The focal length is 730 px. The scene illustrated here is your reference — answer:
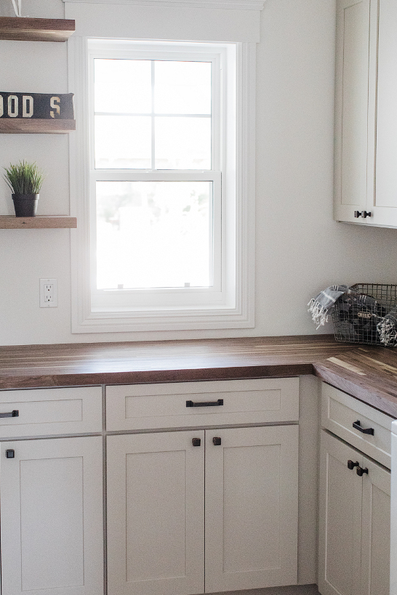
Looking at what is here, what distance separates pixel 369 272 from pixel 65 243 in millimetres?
1311

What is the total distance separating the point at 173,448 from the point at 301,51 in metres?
1.69

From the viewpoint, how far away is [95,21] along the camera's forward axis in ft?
9.32

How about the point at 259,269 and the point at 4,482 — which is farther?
the point at 259,269

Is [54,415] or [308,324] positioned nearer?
[54,415]

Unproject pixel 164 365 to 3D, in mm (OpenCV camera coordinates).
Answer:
(-119, 237, 2581)

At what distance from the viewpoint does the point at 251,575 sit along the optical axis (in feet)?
8.73

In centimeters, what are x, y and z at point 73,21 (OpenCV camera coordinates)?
(-45, -100, 267)

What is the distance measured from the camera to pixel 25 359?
2.69 meters

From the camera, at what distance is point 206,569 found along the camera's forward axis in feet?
8.59

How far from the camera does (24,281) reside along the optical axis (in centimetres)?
292

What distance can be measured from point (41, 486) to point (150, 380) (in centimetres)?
51

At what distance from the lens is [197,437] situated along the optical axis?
256 cm

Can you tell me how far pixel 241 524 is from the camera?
2.63 metres

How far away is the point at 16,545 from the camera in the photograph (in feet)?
8.16

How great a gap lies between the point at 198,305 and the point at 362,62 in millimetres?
1190

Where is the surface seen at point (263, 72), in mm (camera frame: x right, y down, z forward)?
(267, -926, 3009)

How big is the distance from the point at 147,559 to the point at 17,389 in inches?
29.8

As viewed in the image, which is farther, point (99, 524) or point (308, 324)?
point (308, 324)

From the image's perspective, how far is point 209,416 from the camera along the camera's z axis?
2.57 m

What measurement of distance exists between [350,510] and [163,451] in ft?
2.16
